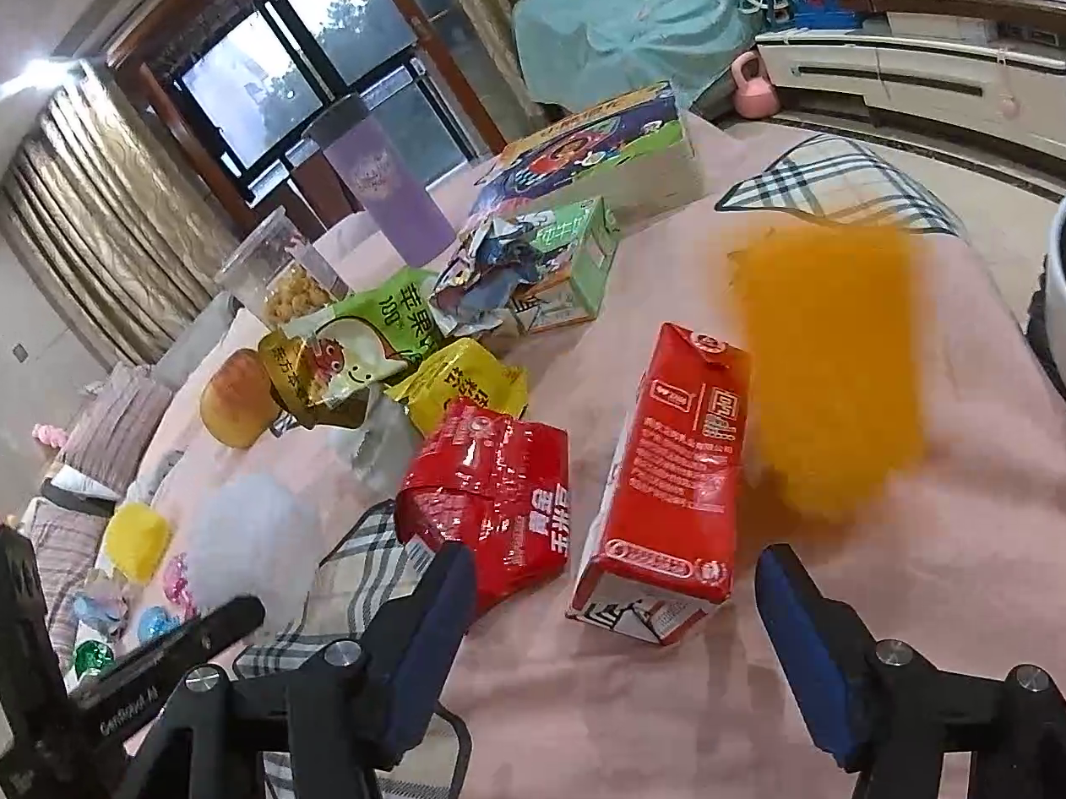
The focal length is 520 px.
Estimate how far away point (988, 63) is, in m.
0.744
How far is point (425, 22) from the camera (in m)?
1.912
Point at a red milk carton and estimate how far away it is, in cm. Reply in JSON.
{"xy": [667, 486], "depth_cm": 13.1}
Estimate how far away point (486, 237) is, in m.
0.249
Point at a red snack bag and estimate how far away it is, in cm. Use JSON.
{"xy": [490, 494], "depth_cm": 17.6}
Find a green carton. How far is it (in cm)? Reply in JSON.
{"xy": [566, 274], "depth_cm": 26.3}
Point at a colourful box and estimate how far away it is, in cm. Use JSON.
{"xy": [600, 156], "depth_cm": 33.6}
